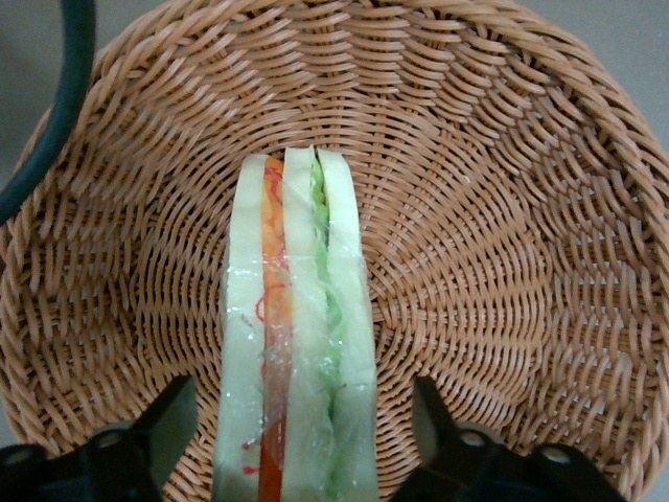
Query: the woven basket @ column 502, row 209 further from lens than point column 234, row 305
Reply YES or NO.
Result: YES.
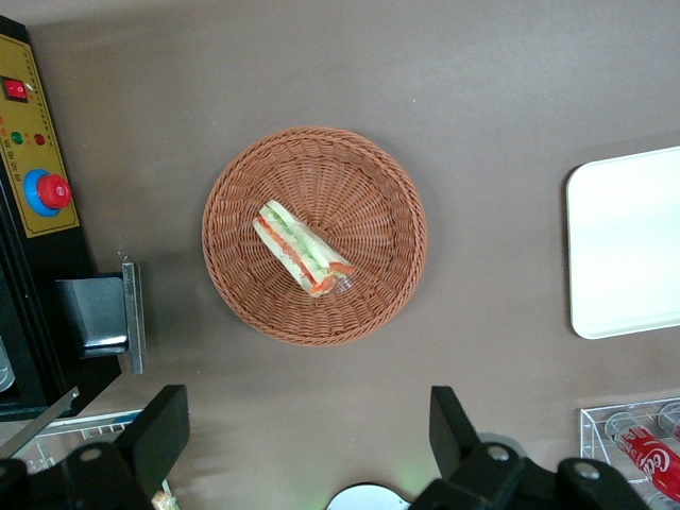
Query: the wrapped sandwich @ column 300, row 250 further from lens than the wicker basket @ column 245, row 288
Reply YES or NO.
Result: NO.
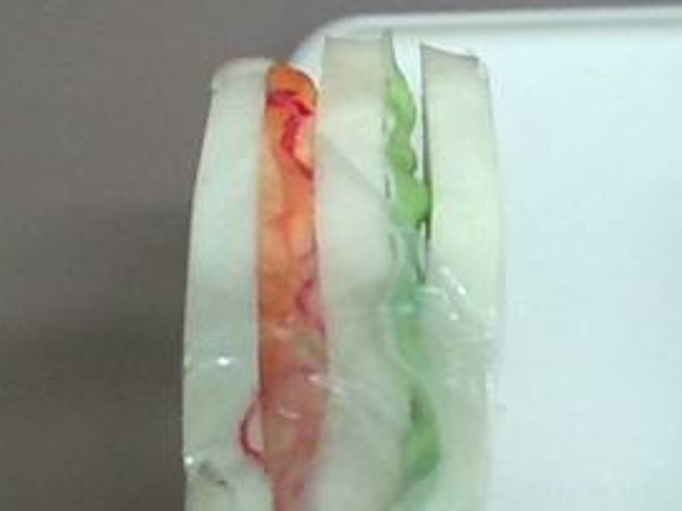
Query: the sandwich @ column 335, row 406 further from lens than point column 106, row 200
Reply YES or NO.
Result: NO.
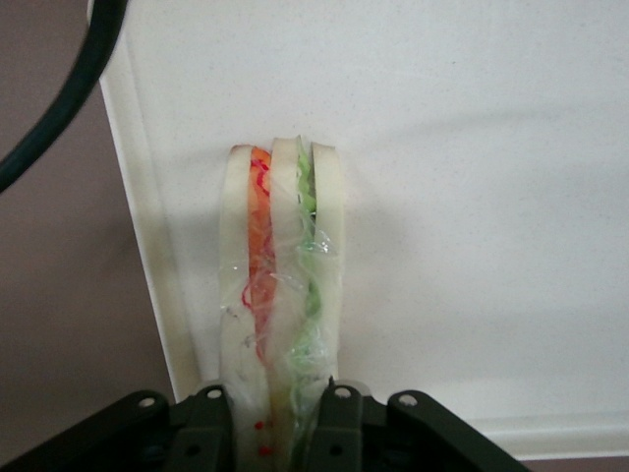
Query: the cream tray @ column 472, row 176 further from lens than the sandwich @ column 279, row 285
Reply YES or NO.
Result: YES.
